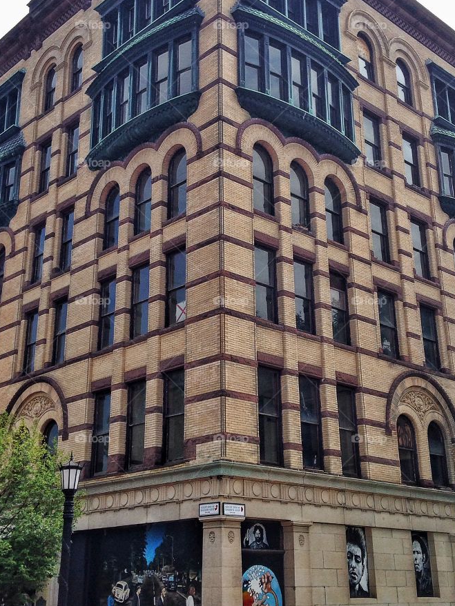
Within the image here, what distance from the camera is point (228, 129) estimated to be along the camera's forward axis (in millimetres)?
21814

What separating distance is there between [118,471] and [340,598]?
22.1ft

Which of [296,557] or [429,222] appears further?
[429,222]

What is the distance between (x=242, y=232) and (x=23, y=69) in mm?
16505

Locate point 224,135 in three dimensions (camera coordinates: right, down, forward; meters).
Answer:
(-0.10, -4.68, 21.59)

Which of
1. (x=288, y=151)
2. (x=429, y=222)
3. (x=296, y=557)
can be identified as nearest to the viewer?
(x=296, y=557)

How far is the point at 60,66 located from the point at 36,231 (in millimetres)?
6795

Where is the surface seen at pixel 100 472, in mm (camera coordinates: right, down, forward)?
(-3684, 4910, 22928)

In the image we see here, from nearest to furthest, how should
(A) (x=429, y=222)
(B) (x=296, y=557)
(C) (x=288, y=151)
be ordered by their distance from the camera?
1. (B) (x=296, y=557)
2. (C) (x=288, y=151)
3. (A) (x=429, y=222)

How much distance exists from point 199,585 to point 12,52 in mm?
24863

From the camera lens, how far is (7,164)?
1242 inches

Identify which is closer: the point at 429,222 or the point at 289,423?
the point at 289,423

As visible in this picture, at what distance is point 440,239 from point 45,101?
16.5 meters

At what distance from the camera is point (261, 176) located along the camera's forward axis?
22.9 meters

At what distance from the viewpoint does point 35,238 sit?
2906cm

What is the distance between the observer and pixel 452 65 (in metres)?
33.9

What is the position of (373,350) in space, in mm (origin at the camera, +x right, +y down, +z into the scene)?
(4541, 1468, 24458)

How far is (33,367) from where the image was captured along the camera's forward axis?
2695cm

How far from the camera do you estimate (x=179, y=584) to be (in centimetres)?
1909

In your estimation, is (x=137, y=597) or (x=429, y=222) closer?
(x=137, y=597)

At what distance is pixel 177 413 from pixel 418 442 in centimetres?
875

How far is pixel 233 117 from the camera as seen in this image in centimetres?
2211

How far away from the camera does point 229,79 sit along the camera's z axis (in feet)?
73.5
